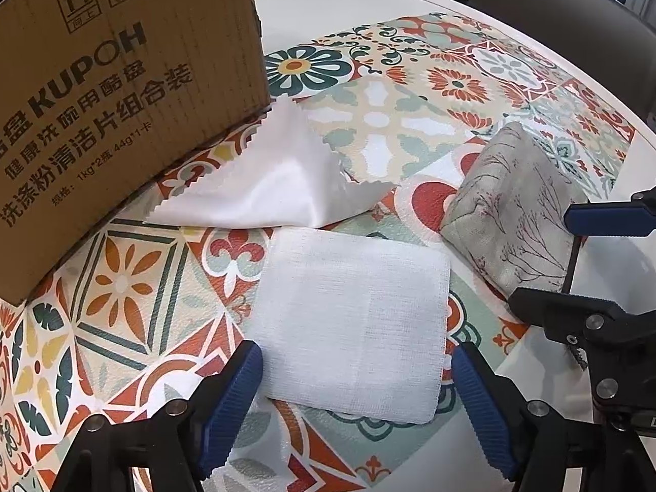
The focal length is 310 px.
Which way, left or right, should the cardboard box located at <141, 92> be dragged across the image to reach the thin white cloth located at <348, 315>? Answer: Right.
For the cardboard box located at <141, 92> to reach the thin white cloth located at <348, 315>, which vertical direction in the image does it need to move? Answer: Down.
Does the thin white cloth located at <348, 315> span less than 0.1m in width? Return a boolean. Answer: True
